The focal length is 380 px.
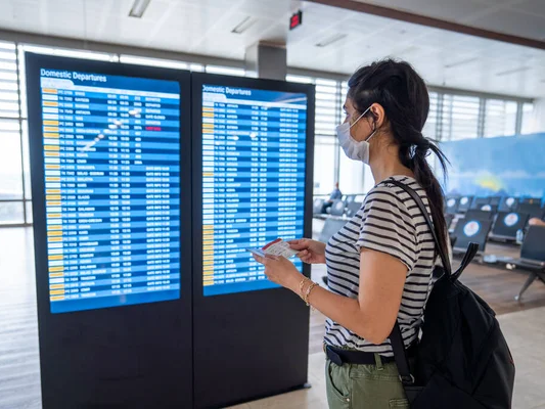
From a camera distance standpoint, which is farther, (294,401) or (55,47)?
(55,47)

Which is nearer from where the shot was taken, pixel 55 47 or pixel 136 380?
pixel 136 380

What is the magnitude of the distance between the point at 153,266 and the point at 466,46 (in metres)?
9.90

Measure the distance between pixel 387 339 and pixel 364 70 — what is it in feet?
2.66

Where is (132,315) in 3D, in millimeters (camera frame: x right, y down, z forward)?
(-753, 596, 2022)

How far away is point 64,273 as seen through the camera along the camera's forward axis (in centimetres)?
187

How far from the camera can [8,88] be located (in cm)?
933

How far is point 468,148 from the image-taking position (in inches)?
517

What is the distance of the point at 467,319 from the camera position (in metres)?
1.04

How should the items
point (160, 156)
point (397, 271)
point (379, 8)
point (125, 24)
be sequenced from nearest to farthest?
point (397, 271) < point (160, 156) < point (379, 8) < point (125, 24)

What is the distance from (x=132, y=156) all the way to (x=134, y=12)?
6.77 meters

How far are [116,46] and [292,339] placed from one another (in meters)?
9.31

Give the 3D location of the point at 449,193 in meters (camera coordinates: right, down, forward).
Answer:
(6.31, -0.38, 13.75)

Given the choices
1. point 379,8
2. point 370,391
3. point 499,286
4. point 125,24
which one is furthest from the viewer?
point 125,24

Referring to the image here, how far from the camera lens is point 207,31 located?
835 cm

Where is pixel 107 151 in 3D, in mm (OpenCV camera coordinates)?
(-833, -266, 1902)

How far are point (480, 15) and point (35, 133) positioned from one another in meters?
7.88

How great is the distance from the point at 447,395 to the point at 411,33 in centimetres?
877

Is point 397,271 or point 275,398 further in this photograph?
point 275,398

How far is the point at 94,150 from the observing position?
6.14 ft

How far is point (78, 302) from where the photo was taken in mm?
1905

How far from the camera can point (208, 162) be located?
7.05 feet

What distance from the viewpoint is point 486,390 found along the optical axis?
1.01 m
